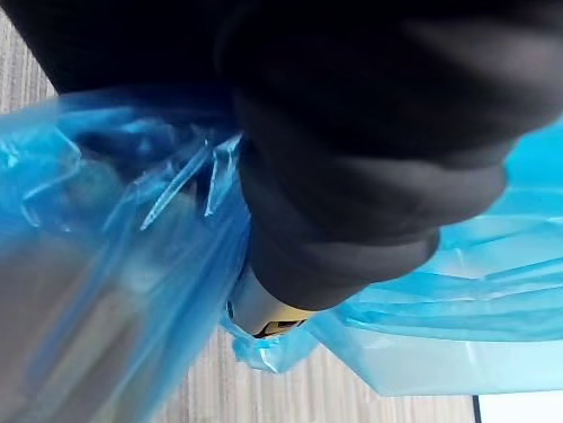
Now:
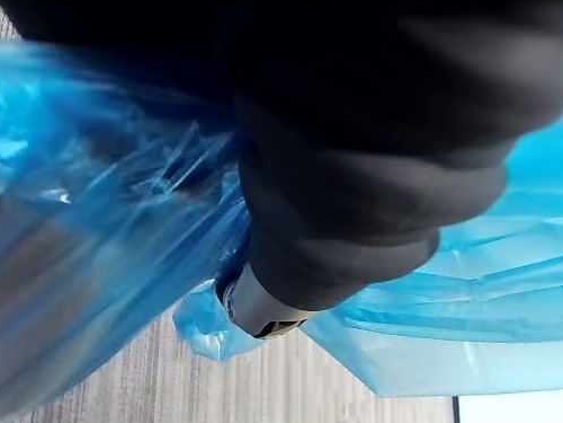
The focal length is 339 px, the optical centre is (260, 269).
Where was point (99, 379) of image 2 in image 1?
hidden
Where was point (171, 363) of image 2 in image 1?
[200, 358]
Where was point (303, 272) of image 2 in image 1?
on the gripper
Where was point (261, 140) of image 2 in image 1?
on the gripper
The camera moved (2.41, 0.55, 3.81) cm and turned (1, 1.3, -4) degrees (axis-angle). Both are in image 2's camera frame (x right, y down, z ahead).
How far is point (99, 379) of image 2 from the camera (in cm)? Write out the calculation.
Match in image 1: hidden, so can't triangulate
Estimated depth ≈ 64.3 cm
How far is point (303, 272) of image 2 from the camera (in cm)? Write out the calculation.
Match in image 1: it moves with the camera, so can't triangulate
Estimated depth ≈ 8.7 cm
